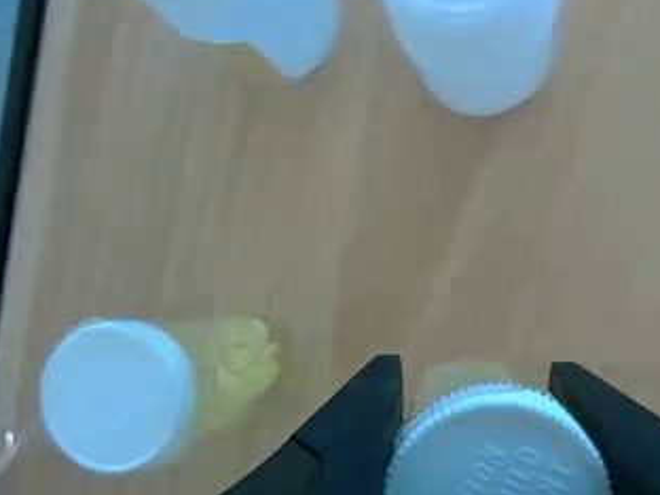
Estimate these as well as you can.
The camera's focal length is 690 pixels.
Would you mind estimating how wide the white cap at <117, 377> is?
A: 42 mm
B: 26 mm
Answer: B
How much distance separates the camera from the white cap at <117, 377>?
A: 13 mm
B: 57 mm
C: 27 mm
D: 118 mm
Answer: D
